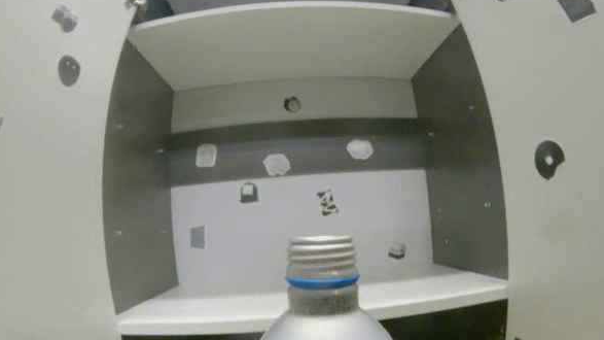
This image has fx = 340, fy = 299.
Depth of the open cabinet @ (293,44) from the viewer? 51 centimetres
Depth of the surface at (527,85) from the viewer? 28 centimetres
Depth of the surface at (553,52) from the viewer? 23 centimetres
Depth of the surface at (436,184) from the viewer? 54 centimetres
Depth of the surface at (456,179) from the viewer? 47 centimetres
